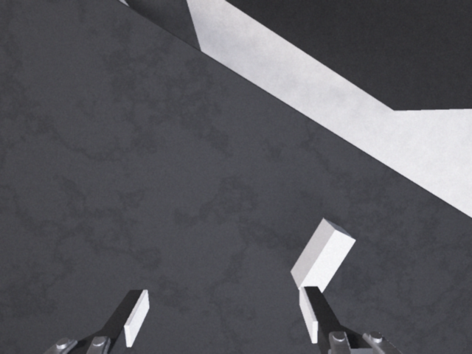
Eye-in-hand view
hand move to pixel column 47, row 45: 23.3 cm to the left; 18.6 cm up; 25.0 cm forward.
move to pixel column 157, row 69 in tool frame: 9.7 cm to the left; 15.8 cm up; 25.8 cm forward.
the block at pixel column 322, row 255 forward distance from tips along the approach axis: 22.4 cm.
